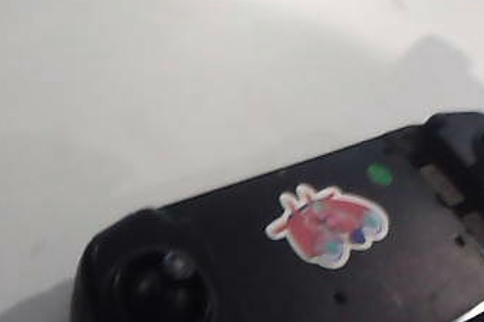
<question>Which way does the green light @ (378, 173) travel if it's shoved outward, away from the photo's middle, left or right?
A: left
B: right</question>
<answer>B: right</answer>
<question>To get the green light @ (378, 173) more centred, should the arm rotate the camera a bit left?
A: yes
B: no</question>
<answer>B: no</answer>
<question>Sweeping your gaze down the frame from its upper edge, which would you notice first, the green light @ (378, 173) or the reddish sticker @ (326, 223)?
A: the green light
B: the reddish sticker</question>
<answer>A: the green light</answer>
